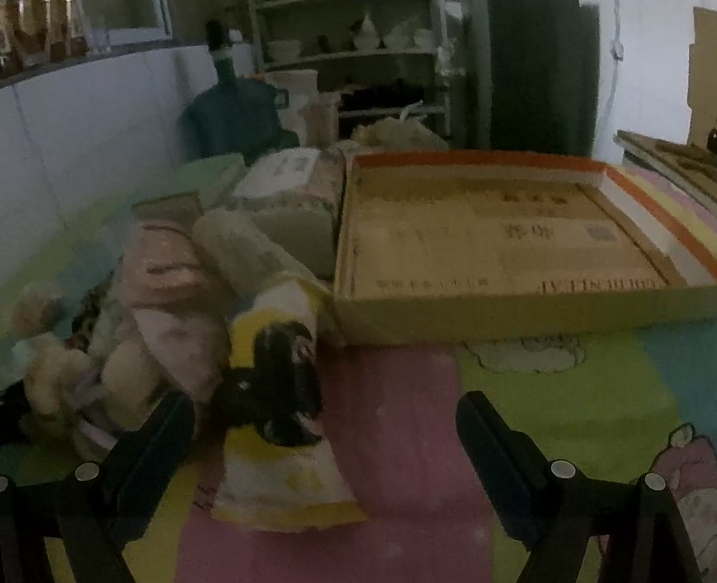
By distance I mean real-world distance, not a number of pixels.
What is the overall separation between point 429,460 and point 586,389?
0.09m

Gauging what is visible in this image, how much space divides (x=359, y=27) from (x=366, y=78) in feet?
1.11

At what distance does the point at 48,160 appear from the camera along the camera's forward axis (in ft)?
1.25

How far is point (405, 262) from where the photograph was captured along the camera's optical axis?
0.806 feet

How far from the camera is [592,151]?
1722 millimetres

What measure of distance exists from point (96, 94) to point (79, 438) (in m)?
0.68

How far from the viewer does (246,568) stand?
0.10 meters

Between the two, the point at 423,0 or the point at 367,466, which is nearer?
the point at 367,466

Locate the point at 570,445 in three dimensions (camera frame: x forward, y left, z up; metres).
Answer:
(0.132, -0.098, -0.069)

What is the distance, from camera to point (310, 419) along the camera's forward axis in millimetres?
124

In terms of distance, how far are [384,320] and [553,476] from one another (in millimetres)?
120

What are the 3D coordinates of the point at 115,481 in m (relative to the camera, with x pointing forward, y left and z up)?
(0.057, 0.052, -0.042)

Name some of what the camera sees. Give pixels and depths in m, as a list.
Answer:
- fridge (527, 53): 1.385 m
- wrapped pack (289, 188): 0.226 m

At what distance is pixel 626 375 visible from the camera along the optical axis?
0.15 metres

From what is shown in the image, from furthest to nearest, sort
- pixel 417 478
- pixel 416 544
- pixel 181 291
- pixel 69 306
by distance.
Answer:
pixel 69 306 > pixel 181 291 > pixel 417 478 > pixel 416 544

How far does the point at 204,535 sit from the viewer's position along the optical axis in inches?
4.43

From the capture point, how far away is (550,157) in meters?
0.33

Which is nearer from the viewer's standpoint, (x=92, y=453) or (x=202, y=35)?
(x=92, y=453)
